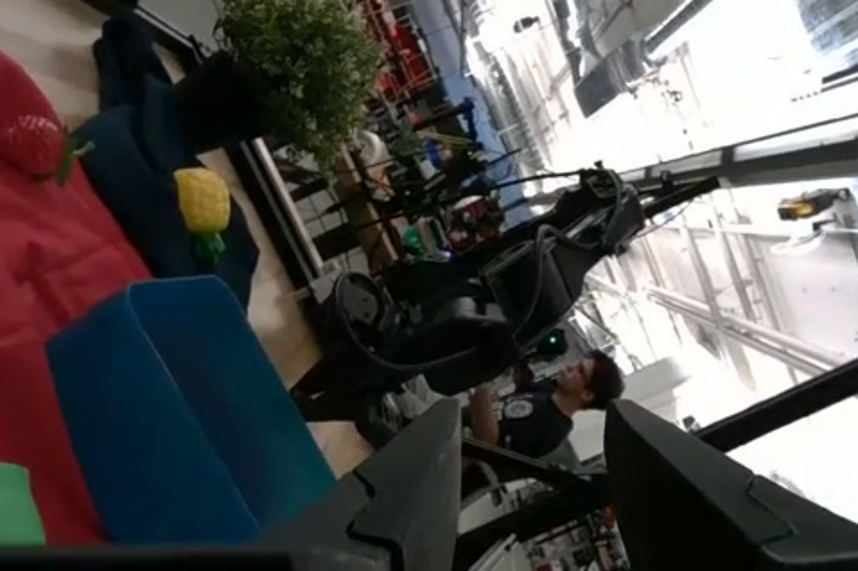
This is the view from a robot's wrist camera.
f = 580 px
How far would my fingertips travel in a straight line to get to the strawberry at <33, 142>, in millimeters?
roughly 367 millimeters

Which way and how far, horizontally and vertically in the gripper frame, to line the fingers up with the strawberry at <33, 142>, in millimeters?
left 270 millimeters / up 43 millimeters

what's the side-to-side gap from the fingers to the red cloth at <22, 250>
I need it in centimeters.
left 25.4 centimeters

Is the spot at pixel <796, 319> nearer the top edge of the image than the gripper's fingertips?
yes

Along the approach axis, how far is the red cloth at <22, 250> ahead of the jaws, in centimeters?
roughly 19.7 centimeters

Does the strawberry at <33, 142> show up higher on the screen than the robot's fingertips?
yes

